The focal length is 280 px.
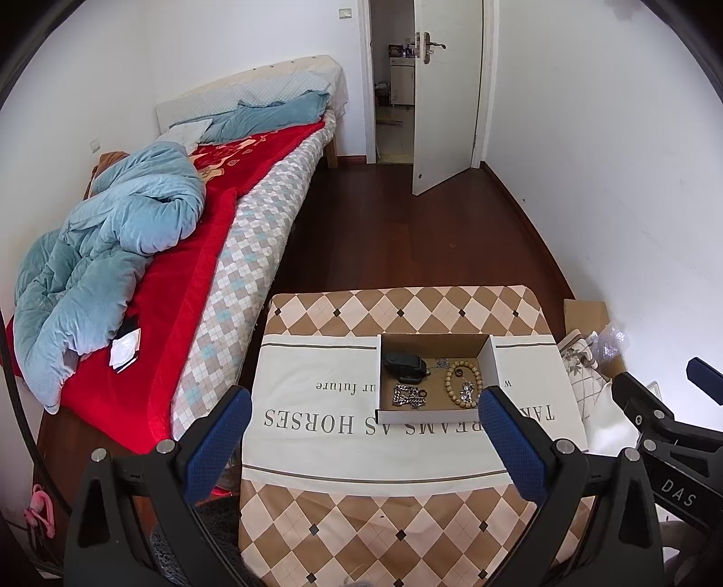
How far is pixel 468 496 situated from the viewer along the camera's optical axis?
312 mm

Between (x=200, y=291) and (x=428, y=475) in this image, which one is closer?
(x=428, y=475)

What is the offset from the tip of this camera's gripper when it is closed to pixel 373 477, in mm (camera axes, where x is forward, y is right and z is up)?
(213, 14, -210)

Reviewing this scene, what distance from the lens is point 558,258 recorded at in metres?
1.12

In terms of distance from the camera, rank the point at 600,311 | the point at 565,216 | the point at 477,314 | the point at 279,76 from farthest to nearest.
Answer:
the point at 279,76, the point at 565,216, the point at 600,311, the point at 477,314

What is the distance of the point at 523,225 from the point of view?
144.3 centimetres

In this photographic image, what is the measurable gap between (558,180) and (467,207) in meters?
0.65

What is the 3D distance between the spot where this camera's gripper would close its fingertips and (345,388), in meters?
0.32

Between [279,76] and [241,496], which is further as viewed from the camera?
[279,76]

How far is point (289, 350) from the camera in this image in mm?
487

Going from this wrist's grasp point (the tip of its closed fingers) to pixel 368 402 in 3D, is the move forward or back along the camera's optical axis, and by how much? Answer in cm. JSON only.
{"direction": "forward", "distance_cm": 29.0}

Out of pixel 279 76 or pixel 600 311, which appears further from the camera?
pixel 279 76

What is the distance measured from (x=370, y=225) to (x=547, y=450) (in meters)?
1.50

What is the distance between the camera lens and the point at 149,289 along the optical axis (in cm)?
53.9

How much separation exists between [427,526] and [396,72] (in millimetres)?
5107

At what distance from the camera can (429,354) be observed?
455mm

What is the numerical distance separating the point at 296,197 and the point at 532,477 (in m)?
1.00

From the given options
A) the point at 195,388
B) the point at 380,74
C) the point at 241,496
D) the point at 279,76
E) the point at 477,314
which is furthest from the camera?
the point at 380,74

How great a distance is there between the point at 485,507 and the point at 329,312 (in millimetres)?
442

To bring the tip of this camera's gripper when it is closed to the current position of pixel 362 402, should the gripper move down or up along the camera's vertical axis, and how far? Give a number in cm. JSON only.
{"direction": "down", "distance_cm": 11.6}

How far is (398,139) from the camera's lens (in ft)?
8.09

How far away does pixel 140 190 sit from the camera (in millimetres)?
574

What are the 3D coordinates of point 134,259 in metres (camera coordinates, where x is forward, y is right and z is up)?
(0.545, -0.610, 0.124)

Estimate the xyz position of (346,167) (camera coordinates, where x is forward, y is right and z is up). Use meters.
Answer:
(2.012, -0.135, 1.108)

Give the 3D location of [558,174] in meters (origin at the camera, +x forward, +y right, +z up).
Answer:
(1.002, 0.958, 0.652)

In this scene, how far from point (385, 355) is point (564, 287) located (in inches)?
45.15

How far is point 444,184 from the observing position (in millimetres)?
1784
